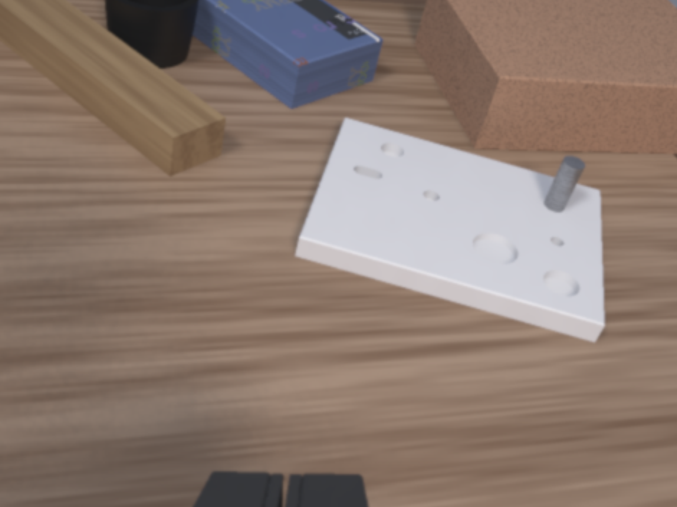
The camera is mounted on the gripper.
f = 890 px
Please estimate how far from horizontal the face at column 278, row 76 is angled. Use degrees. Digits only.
90
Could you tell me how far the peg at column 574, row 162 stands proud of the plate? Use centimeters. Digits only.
2.1
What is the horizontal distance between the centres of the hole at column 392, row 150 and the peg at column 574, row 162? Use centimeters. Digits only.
6.7
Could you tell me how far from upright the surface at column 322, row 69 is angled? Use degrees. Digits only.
0
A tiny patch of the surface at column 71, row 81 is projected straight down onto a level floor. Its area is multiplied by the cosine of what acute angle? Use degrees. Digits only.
90
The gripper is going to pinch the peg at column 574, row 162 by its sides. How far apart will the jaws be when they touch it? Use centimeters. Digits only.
0.9
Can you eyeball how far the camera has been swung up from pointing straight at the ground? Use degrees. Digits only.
51
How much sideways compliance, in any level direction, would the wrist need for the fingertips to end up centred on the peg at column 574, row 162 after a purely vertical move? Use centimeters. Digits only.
23.6
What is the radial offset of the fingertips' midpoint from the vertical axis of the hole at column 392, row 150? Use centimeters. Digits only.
23.3
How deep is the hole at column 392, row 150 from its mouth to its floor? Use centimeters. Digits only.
0.4
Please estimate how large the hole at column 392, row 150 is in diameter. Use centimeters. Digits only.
1.0
